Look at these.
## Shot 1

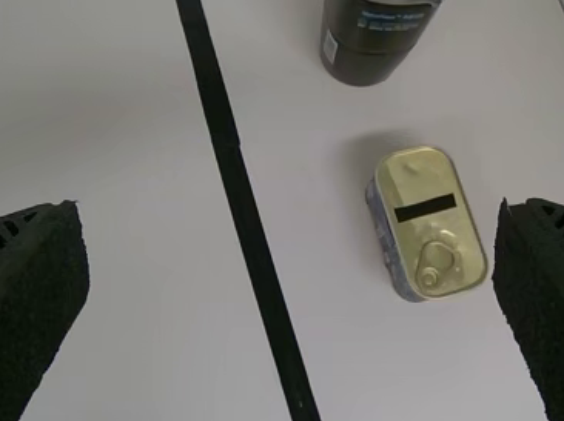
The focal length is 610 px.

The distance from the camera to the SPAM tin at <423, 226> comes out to 392 mm.
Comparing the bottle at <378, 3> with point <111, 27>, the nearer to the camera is the bottle at <378, 3>.
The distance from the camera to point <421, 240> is 389 mm.
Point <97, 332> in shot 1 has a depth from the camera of 404 mm.
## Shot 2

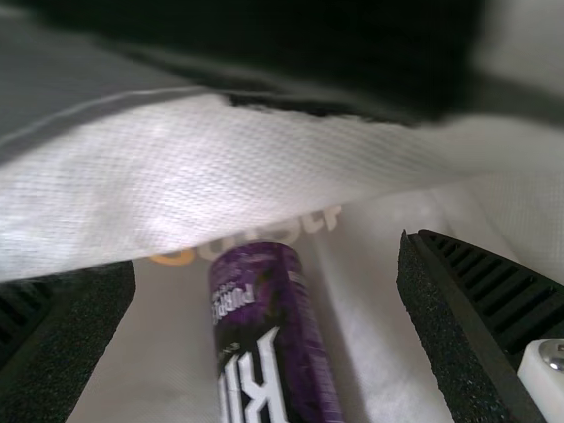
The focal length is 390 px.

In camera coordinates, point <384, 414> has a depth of 177 mm.
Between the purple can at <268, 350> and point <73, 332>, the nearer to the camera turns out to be point <73, 332>.
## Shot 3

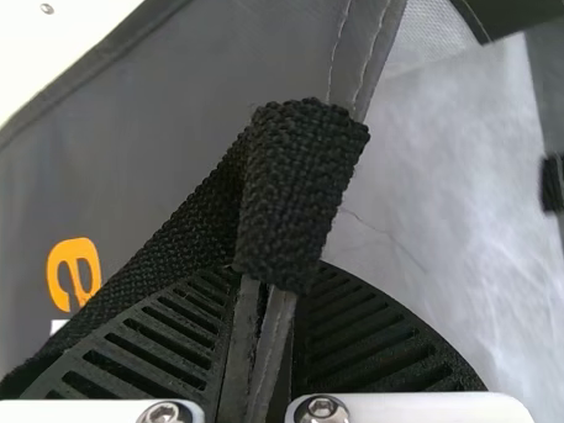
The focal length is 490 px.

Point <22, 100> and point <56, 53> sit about 78 mm from each other.
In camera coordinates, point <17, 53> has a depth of 562 mm.
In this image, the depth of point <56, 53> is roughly 587 mm.
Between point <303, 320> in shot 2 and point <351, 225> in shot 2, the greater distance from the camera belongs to point <351, 225> in shot 2.
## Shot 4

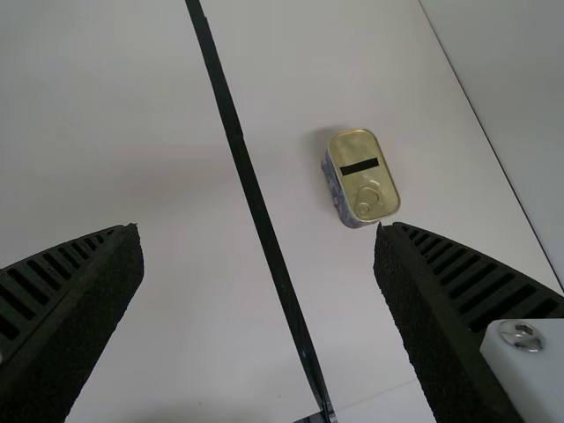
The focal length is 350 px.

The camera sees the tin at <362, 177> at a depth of 361 mm.
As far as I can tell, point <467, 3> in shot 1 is 491 mm from the camera.
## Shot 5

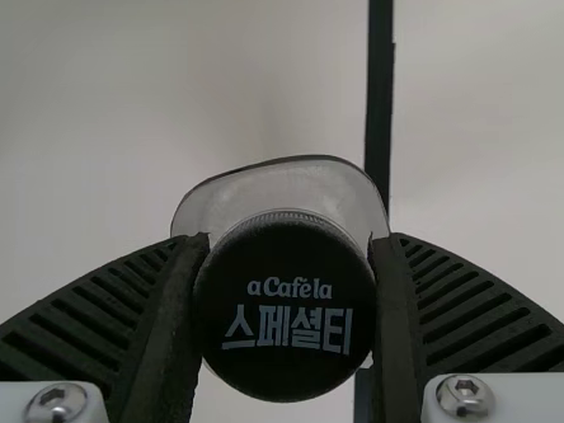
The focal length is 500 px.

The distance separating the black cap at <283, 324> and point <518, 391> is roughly 47 mm.
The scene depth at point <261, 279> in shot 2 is 203 mm.
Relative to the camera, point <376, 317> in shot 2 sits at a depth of 197 mm.
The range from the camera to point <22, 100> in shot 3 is 546 mm.
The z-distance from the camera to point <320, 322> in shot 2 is 215 mm.
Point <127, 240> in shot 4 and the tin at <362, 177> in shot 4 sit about 291 mm from each other.
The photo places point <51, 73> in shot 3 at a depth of 575 mm.
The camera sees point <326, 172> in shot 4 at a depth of 396 mm.
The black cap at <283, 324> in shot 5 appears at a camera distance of 98 mm.
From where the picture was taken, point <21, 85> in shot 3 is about 551 mm away.
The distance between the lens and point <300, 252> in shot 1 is 426 mm.
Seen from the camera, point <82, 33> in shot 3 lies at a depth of 593 mm.
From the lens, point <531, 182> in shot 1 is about 454 mm away.
